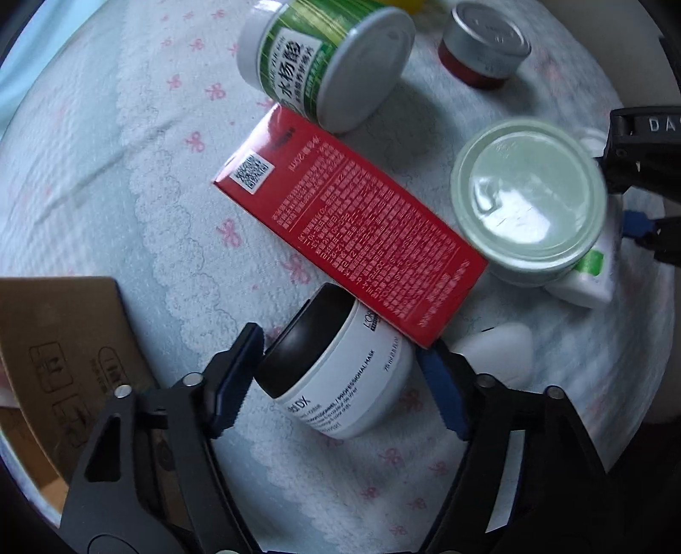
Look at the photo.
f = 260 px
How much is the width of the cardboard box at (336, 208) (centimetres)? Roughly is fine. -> 4
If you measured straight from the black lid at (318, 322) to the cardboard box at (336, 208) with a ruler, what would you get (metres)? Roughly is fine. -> 0.04
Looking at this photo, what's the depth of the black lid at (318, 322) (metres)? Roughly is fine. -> 0.08
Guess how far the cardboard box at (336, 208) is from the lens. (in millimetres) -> 84
